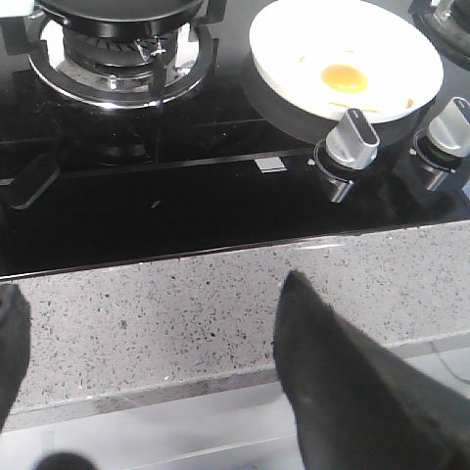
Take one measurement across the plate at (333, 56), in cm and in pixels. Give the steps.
Real size ≈ 18.6 cm
Opposite edges: (255, 61), (441, 61)
Size in the image = 441 - 255 = 186 px
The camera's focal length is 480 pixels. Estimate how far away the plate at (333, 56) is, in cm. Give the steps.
Distance from the camera = focal length × real size / size in the image = 480 × 18.6 / 186 = 48.0 cm
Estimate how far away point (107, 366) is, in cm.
29.6
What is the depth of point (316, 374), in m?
0.10
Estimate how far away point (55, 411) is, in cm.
27.9
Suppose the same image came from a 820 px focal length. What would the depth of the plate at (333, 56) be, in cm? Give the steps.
Distance from the camera = focal length × real size / size in the image = 820 × 18.6 / 186 = 82.0 cm
